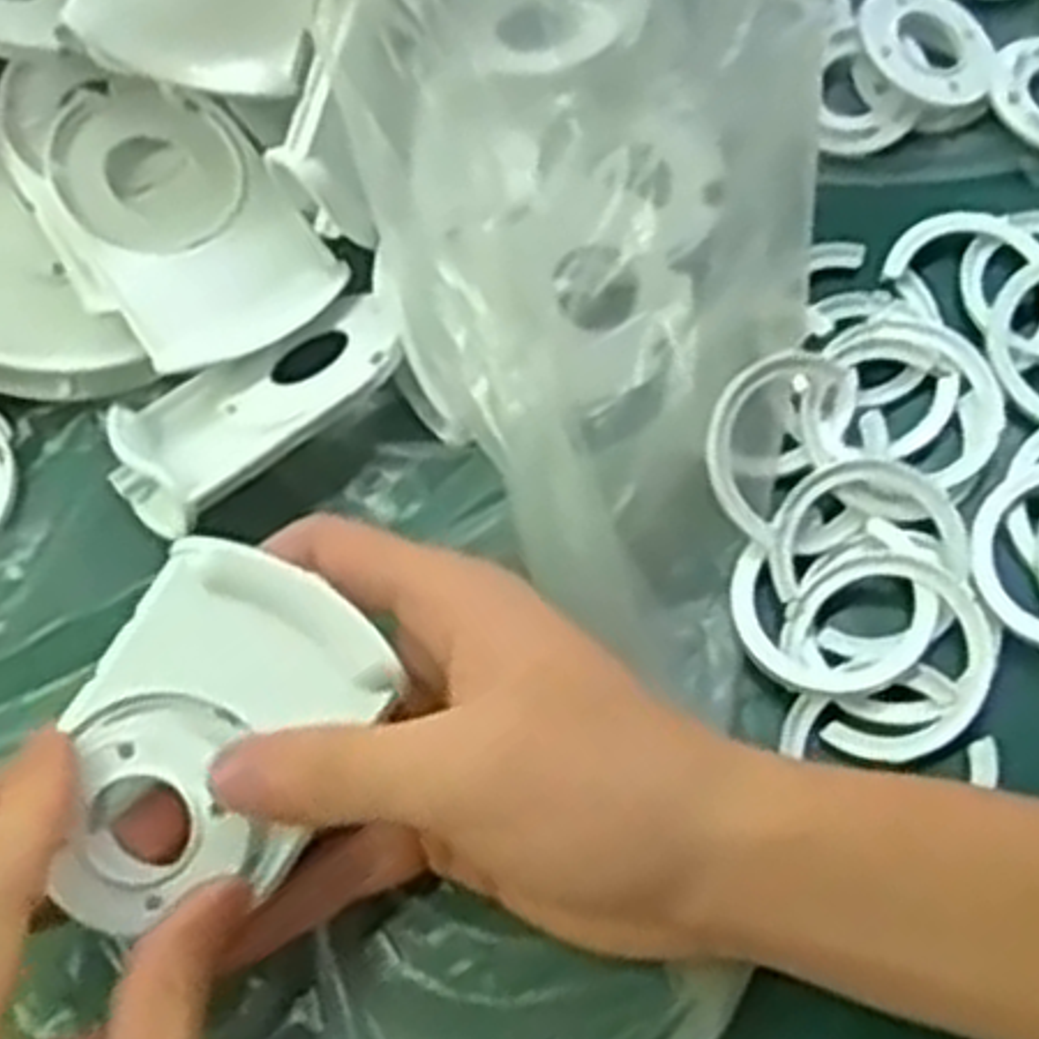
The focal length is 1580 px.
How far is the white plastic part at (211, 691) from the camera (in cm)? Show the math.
Endpoints: (320, 576), (86, 927)
True span ≈ 8.9 cm
Apparent span = √((320 − 86)² + (927 − 576)²) = 422 px
Depth = focal length × true span ÷ apparent span = 1580 × 8.9 ÷ 422 = 33.3 cm
